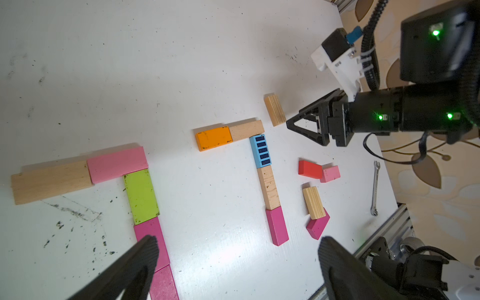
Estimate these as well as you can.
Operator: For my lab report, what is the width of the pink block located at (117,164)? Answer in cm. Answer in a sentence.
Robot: The pink block located at (117,164) has a width of 2.9 centimetres.
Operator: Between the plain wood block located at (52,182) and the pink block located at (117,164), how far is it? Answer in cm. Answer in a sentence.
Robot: Measured in 3D, the distance from the pink block located at (117,164) to the plain wood block located at (52,182) is 5.9 centimetres.
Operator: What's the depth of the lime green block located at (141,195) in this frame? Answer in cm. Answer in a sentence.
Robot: The range from the camera to the lime green block located at (141,195) is 21.5 centimetres.
